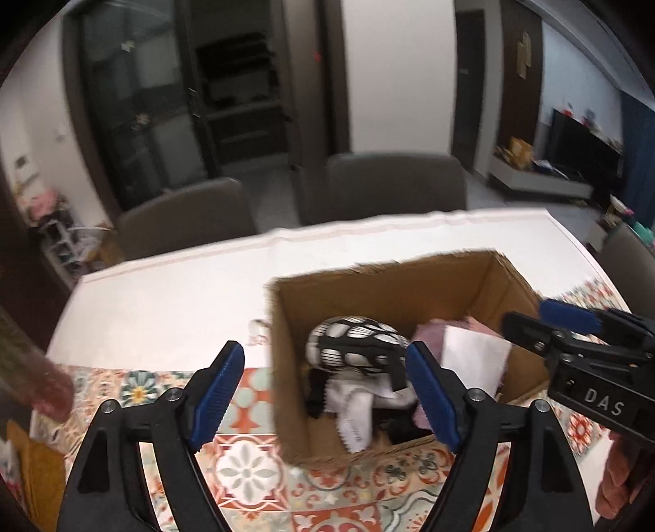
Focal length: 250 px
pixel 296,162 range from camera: 1.434 metres
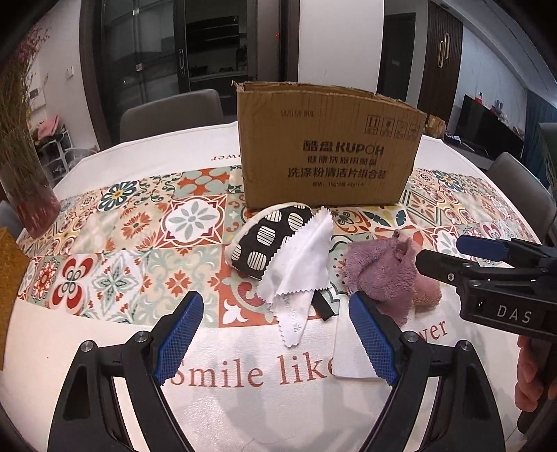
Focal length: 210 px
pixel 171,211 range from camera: 0.278 metres
